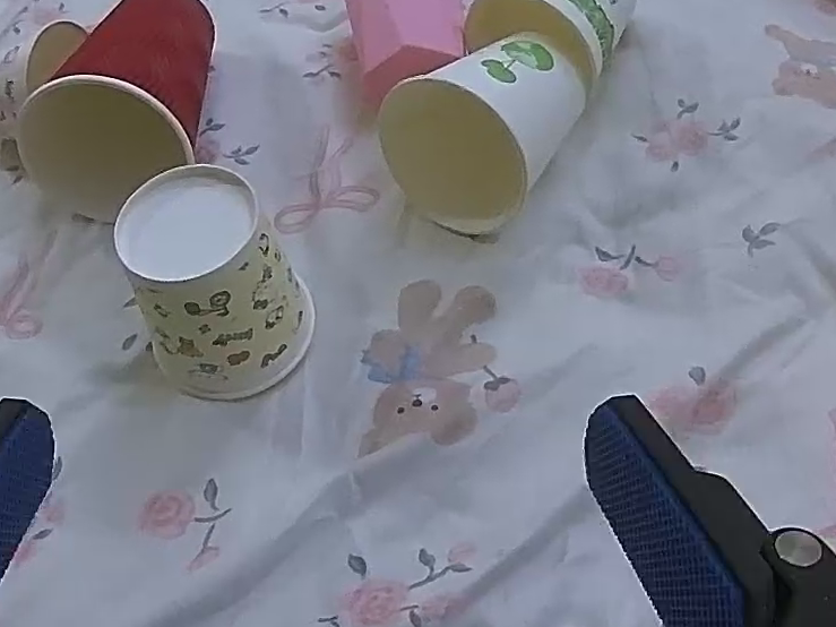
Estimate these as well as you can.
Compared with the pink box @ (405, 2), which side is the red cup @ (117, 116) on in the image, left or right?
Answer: left
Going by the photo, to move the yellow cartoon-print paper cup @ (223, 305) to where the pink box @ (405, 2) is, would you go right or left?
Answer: right
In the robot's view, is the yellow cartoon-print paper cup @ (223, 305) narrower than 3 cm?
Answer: No.
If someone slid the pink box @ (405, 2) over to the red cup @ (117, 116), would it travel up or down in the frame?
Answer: down
